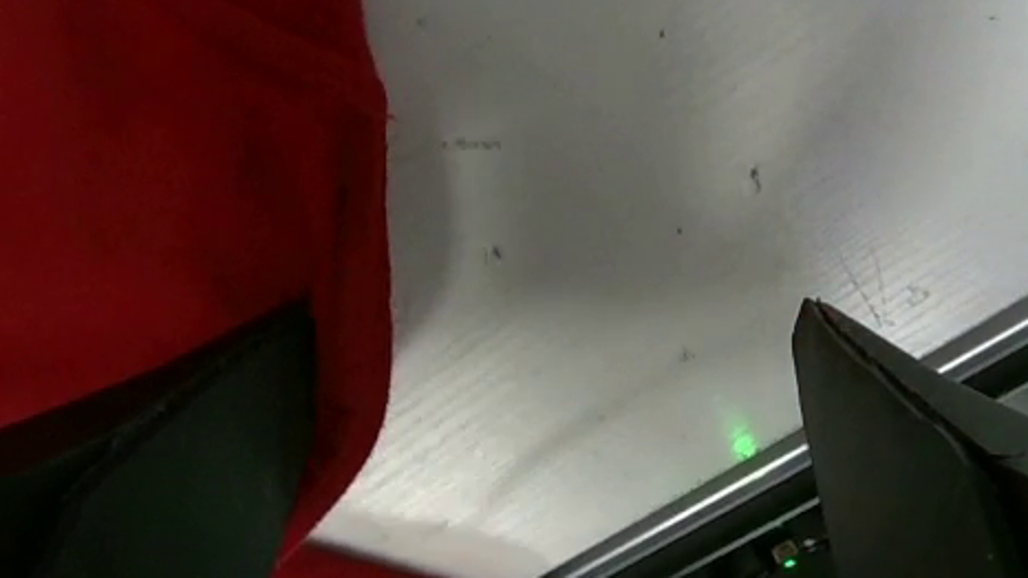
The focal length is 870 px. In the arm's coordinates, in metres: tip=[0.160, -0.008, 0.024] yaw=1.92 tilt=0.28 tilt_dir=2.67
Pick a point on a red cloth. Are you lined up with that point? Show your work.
Red cloth: at (140, 111)
Spot straight below the gripper: (544, 245)
Gap right in the picture: about -0.061 m
Gap up in the picture: about 0.038 m
Picture right, in the arm's axes = (cos(yaw), sin(yaw)) = (cos(1.92), sin(1.92)) = (-0.342, 0.940)
Picture up, in the arm's axes = (-sin(yaw), cos(yaw)) = (-0.940, -0.342)
Move = gap right * picture right + gap up * picture up = -0.061 * (-0.342, 0.940) + 0.038 * (-0.940, -0.342) = (-0.015, -0.070) m
Goal = tip + move = (0.160, -0.008) + (-0.015, -0.070) = (0.145, -0.078) m
Length of the move = sqrt((-0.015)^2 + (-0.070)^2) = 0.072 m
Lined up (within 0.02 m)? 0.072 >= 0.02, so no
